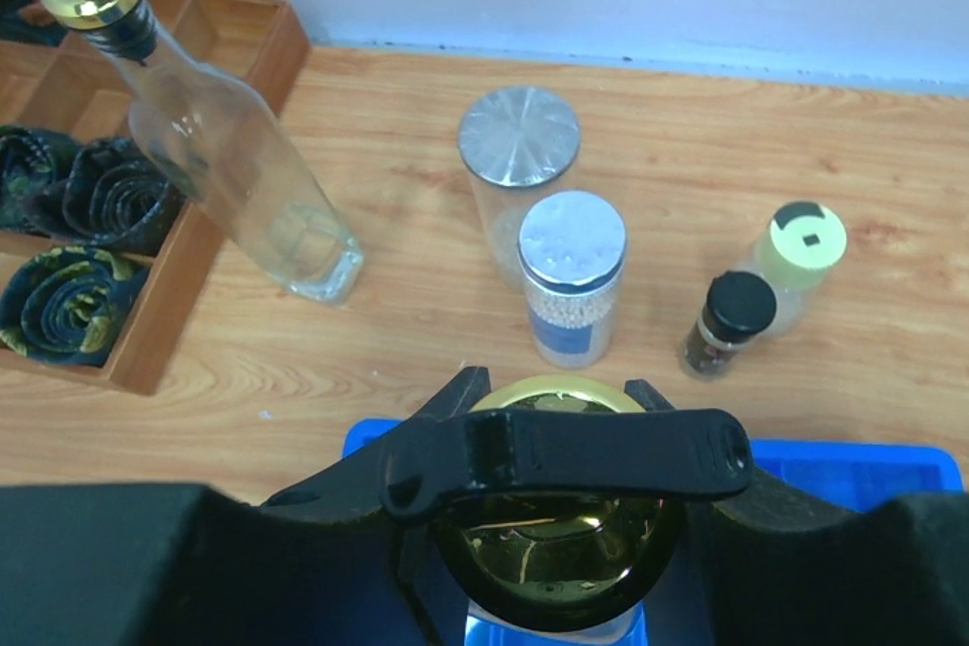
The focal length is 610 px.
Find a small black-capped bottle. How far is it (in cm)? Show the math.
Pixel: (738, 309)
Opposite edges: (700, 313), (752, 337)
Size in the image = sqrt((752 - 700)^2 + (337 - 313)^2) = 57 px
Real size ≈ 3.3 cm
Depth = focal length * real size / size in the image = 610 * 3.3 / 57 = 35.3 cm
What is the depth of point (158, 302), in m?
0.429
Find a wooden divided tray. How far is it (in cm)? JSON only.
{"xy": [52, 87], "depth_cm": 49.9}
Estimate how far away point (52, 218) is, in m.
0.414
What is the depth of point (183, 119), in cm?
28.5
